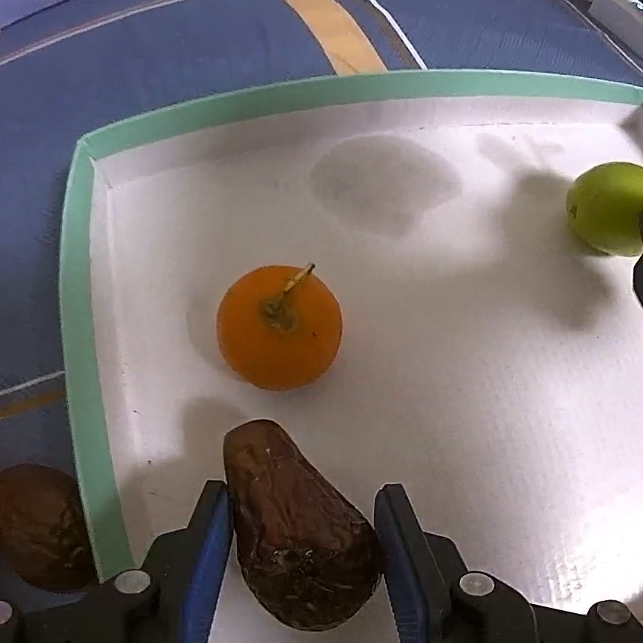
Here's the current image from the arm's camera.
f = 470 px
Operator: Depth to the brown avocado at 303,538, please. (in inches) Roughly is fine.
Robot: 4 inches.
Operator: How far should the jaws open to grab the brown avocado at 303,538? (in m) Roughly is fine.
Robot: Best guess: 0.03 metres.
